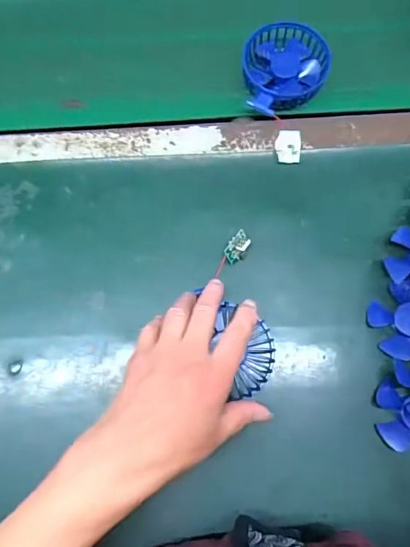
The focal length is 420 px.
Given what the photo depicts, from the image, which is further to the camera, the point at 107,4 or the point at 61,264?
the point at 107,4

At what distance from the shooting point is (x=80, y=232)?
16.31 inches

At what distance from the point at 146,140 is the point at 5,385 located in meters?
0.28

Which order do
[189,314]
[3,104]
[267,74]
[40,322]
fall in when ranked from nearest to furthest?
[189,314], [40,322], [267,74], [3,104]

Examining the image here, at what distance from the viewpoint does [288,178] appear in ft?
1.39

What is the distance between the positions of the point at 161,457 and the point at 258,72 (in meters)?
0.38

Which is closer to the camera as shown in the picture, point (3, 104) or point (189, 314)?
point (189, 314)

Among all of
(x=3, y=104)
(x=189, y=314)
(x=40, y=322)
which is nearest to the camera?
(x=189, y=314)

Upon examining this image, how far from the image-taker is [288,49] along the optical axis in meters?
0.46

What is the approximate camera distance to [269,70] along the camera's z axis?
0.44 meters

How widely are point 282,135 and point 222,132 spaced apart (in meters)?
0.06

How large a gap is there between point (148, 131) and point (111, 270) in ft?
0.51

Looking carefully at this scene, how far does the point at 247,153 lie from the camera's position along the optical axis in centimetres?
43.2

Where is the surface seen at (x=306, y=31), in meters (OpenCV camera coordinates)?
(0.108, -0.258, 0.449)

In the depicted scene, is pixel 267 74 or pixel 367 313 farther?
pixel 267 74

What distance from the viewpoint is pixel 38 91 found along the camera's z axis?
32.37 inches

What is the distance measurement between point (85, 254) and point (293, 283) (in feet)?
0.67

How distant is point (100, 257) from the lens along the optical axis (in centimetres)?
40.7

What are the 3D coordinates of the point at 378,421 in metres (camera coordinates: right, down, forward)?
(0.153, 0.130, 0.372)

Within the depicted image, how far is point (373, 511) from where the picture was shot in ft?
1.18

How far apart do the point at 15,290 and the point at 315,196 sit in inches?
12.07

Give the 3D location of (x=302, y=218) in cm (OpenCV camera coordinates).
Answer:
(9.7, -5.5, 41.8)

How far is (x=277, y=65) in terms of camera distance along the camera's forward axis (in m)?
0.45
